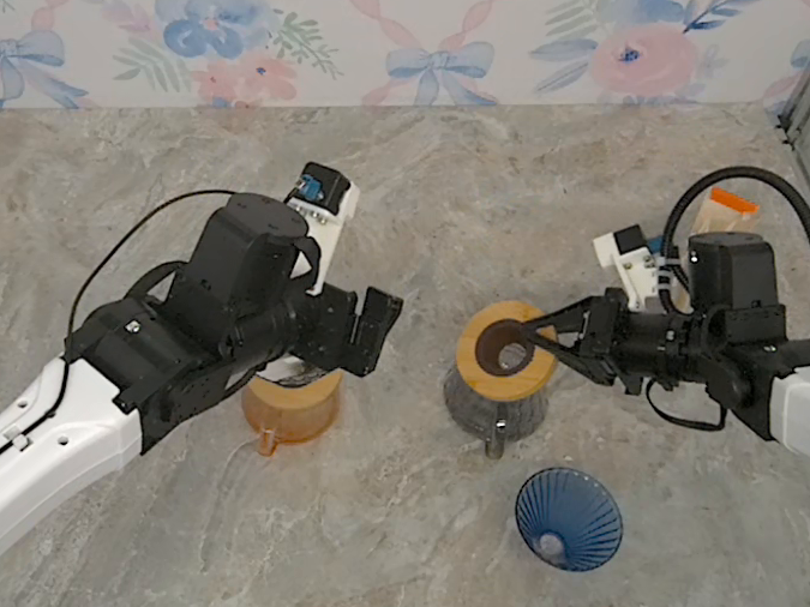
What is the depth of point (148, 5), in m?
1.128
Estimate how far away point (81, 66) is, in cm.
120.1
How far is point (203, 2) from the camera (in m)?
1.128
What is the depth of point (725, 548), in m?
0.869
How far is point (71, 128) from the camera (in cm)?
122.3
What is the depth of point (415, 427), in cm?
94.8
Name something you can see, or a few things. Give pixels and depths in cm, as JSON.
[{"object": "blue glass dripper cone", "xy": [569, 522], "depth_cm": 84.7}]
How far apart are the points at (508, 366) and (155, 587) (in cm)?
39.3
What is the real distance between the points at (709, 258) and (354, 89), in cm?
61.7
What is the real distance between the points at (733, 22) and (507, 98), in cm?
30.1
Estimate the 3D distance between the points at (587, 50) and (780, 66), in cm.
26.9
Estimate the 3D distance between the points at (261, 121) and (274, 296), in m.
0.670
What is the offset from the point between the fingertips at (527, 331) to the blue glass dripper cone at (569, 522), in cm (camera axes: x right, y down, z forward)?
3.6, 17.8, -1.6
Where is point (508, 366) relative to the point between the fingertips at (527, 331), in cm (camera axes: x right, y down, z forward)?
-2.0, 3.2, -0.7
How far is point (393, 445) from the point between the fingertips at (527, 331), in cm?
19.2
